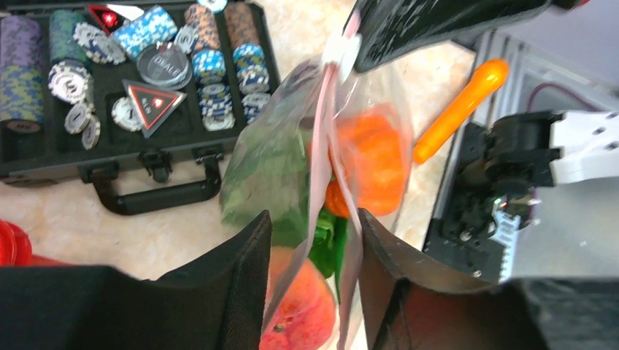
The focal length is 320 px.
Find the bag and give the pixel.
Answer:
[270, 160]

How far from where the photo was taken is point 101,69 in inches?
14.88

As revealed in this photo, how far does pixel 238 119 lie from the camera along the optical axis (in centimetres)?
39.2

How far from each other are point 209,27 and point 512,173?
0.41m

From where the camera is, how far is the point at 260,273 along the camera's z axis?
0.12 meters

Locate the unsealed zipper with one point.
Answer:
[325,146]

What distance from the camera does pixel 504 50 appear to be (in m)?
0.57

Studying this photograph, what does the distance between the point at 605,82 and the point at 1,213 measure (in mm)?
955

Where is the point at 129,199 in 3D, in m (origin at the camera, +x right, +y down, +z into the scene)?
(-0.219, 0.029, 0.370)

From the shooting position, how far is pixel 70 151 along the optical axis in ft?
1.17

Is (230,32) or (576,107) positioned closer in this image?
(230,32)

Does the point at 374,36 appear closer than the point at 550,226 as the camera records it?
Yes

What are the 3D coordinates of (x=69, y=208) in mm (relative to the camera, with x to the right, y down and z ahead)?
(-293, 40, 373)

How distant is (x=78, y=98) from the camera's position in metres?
0.37

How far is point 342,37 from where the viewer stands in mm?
105

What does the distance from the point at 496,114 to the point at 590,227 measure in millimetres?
228

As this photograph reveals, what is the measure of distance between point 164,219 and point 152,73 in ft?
0.58

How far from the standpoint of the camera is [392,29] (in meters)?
0.11
